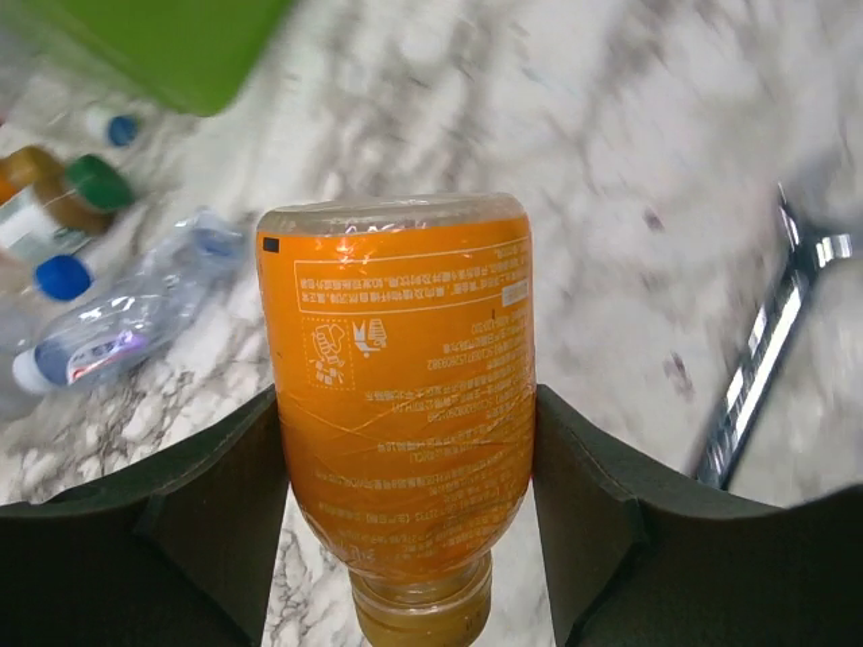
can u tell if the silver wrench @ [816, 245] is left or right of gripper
Right.

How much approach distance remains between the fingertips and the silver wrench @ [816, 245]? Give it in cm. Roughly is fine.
11 cm.

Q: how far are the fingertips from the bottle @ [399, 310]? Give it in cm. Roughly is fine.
6 cm.

